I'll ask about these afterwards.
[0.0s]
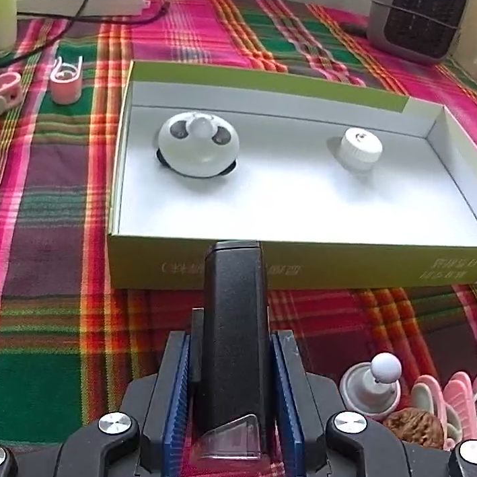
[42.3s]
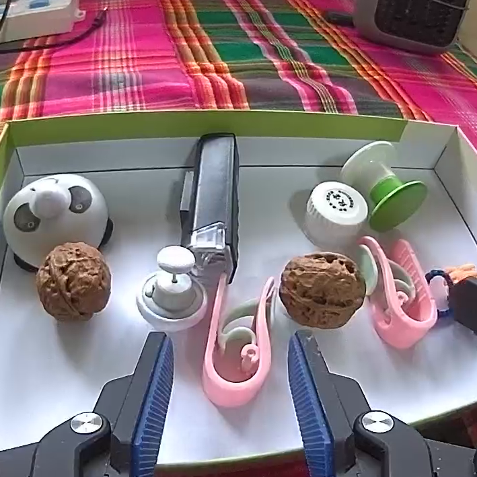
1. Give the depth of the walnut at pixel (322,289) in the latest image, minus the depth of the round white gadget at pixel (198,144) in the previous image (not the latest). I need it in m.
-0.079
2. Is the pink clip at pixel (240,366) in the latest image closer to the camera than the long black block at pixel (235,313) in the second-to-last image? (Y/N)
N
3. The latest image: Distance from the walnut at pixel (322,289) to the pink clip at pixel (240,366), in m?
0.040
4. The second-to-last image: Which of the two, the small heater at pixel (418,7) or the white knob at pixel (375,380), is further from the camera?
small heater
